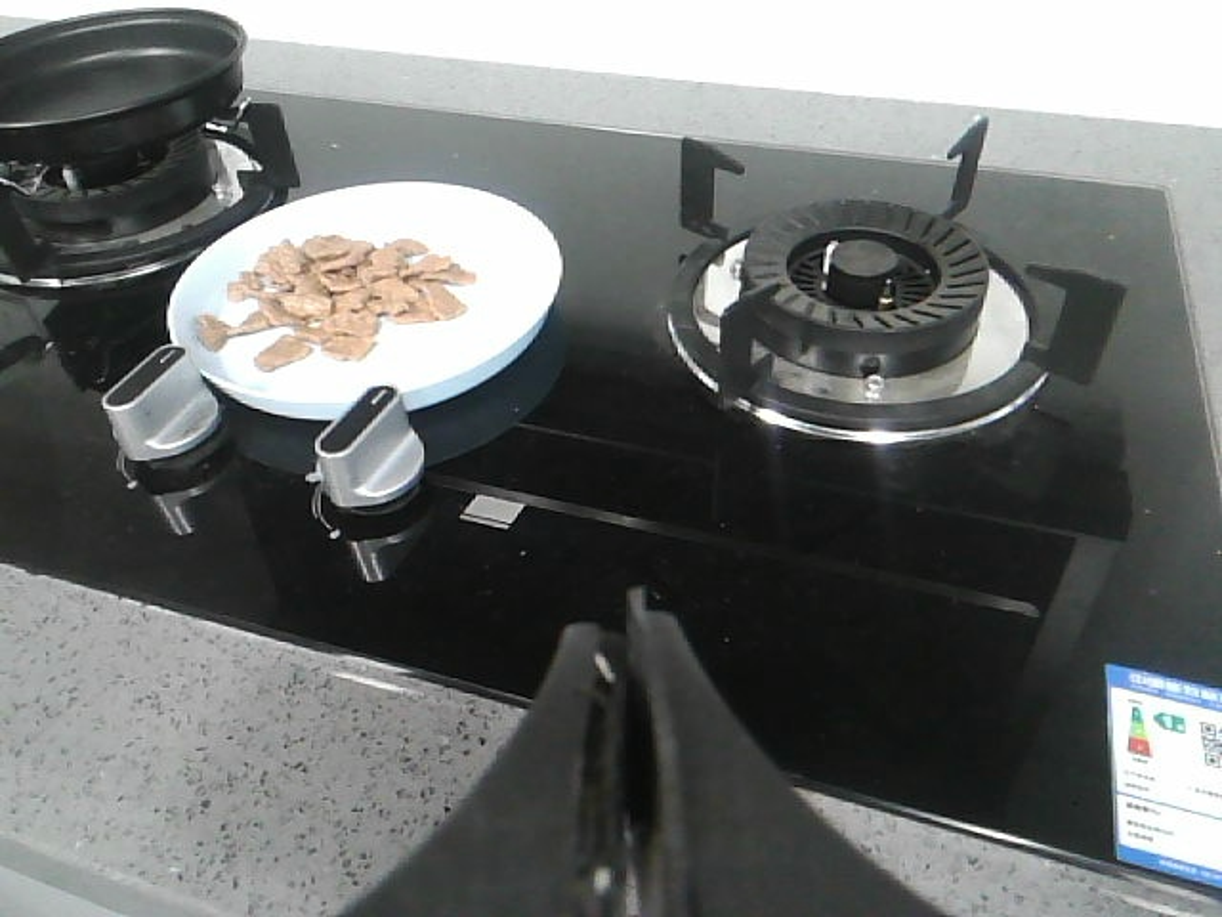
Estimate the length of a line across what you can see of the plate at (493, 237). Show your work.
Real span ≈ 18.1 cm
Edge pixels: (168, 323), (560, 277)
Apparent span = √((560 - 168)² + (323 - 277)²) = 395 px
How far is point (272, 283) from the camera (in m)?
0.473
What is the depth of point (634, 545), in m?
0.354
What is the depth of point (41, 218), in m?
0.509
